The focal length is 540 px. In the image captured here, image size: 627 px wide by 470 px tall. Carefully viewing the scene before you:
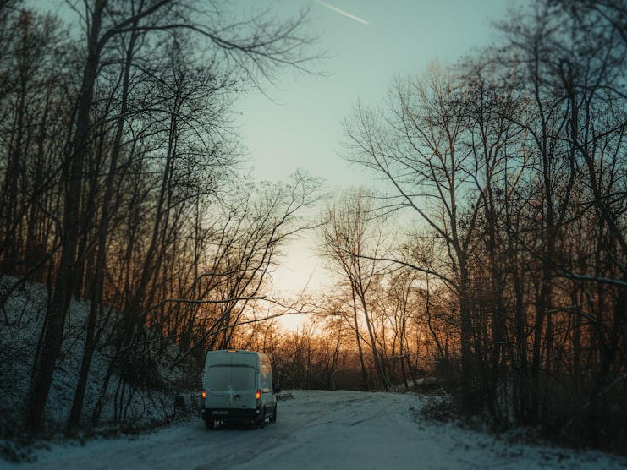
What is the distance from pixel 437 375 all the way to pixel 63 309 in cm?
1365

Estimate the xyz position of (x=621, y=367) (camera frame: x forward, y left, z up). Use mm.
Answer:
(10536, -6209, -2670)

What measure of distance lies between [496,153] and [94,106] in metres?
13.3

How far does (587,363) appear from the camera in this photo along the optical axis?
1116cm

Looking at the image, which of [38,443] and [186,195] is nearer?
[38,443]

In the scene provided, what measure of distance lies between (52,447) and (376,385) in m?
51.2

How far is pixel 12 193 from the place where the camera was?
46.2 feet

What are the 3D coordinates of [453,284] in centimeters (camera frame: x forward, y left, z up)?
(1797, -473, -168)

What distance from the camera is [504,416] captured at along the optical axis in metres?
13.3

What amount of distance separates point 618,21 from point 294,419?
15.9 meters

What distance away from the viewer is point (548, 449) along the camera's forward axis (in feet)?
32.7

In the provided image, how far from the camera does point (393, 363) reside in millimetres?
54218

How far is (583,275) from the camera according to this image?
34.6 feet

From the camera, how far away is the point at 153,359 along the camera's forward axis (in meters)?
20.4

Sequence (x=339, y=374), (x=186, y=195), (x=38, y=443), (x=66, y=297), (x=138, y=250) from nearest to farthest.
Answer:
1. (x=38, y=443)
2. (x=66, y=297)
3. (x=186, y=195)
4. (x=138, y=250)
5. (x=339, y=374)

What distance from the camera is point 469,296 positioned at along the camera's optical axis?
16.8m

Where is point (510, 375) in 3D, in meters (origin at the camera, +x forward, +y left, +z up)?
(13.61, -5.08, -3.63)

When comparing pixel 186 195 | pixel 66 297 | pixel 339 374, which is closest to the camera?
pixel 66 297

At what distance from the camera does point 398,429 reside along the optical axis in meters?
14.7

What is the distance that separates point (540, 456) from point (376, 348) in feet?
116

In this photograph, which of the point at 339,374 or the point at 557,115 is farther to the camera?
the point at 339,374

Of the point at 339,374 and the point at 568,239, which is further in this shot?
the point at 339,374

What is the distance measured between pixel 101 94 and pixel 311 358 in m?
54.4
